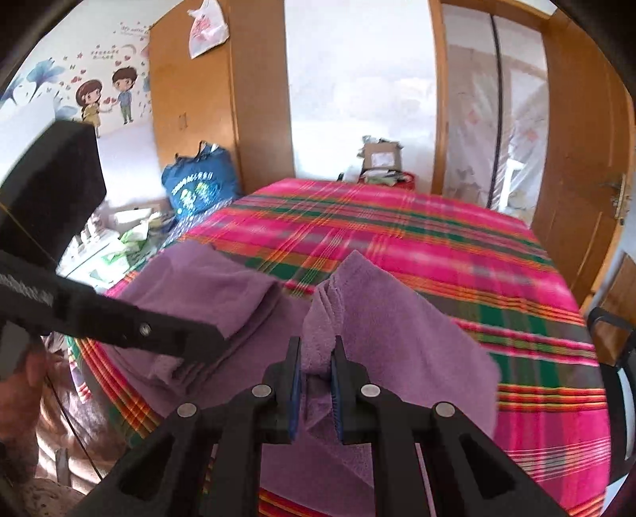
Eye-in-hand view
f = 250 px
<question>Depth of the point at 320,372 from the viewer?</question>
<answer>10.3 centimeters</answer>
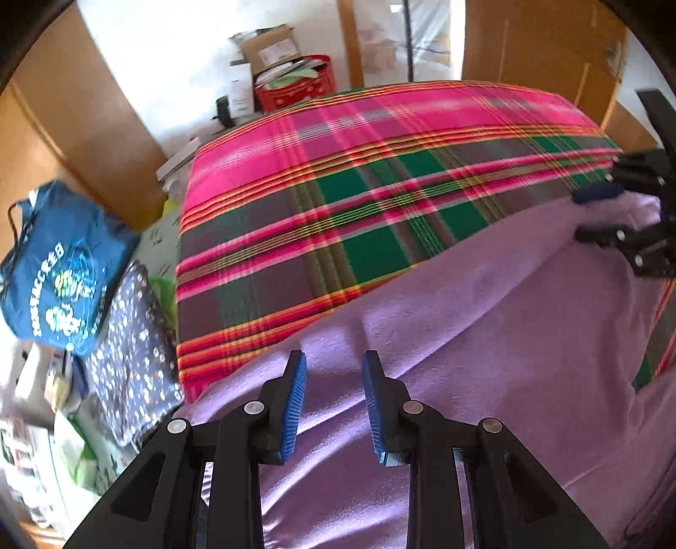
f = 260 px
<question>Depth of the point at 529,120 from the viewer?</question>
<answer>24.1 centimeters</answer>
